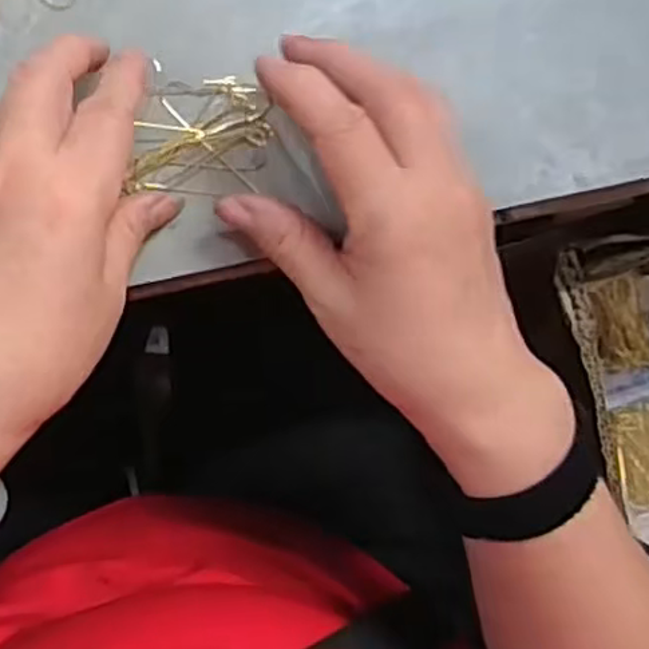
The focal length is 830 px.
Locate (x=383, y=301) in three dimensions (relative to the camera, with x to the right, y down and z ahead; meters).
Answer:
(0.019, -0.008, 0.293)

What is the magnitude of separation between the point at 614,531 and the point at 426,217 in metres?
0.149

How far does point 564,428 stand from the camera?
1.056 feet

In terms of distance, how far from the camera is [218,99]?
1.083 feet

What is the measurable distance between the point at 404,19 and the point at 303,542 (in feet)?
0.873

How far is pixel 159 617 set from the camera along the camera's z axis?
358 mm

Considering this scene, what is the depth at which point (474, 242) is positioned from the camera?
0.296 m

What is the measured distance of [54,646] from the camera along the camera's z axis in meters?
0.342

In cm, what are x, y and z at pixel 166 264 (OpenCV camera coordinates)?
(-6.5, -2.4, 32.5)

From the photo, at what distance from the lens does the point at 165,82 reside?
32.7cm

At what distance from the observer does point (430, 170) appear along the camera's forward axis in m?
0.291

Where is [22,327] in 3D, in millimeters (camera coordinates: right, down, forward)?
(-96, 1, 249)

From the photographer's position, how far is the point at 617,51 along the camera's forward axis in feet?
1.205

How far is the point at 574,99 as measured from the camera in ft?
1.188
